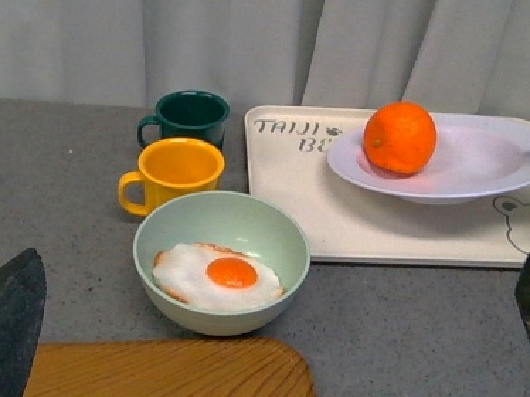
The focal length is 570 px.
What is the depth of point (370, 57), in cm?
67.4
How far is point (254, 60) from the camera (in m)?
0.68
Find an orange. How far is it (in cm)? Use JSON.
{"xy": [400, 132], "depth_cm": 55.1}
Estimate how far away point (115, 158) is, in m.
0.63
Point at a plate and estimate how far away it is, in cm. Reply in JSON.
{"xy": [485, 156], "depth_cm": 61.7}
